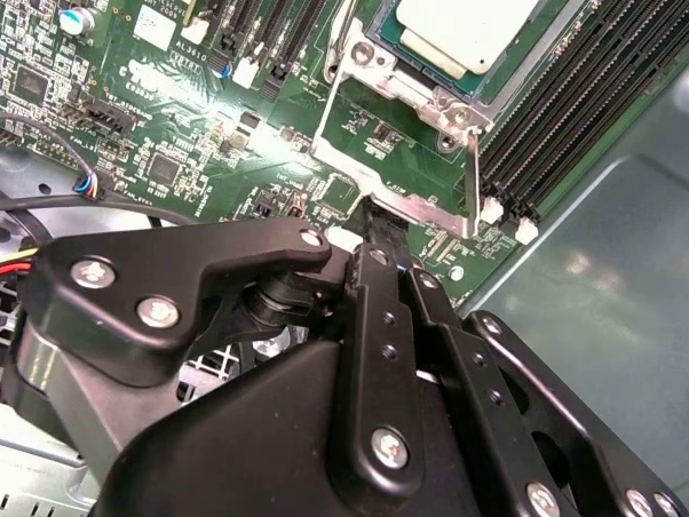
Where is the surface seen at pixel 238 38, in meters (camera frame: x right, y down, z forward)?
(-0.039, -0.080, 0.162)

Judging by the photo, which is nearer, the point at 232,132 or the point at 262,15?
the point at 262,15

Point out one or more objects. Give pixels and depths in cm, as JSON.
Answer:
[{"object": "cpu cover", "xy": [473, 180], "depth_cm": 19.2}]

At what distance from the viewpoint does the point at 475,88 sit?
0.18 m

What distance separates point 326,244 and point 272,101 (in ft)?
0.26

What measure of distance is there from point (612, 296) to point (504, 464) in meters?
0.12

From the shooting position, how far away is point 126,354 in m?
0.07

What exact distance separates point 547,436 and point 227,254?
0.08m

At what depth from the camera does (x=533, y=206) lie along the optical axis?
0.20 meters

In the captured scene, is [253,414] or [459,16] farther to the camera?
[459,16]

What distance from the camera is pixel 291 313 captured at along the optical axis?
115 mm

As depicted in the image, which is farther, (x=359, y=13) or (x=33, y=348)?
(x=359, y=13)

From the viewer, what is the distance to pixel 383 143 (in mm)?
194

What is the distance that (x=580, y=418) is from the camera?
0.327 feet

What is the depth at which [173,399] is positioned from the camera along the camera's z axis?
70 mm

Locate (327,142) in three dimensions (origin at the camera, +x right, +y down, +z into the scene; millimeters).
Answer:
(-7, -48, 187)

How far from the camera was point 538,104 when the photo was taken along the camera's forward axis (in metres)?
0.18

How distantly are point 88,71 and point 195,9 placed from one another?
0.07 meters
